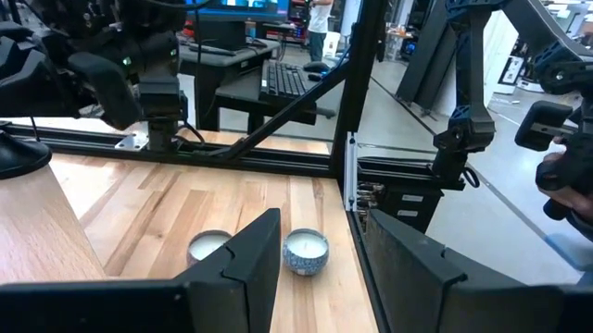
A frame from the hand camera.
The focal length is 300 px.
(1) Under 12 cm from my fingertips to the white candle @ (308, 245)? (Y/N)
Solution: N
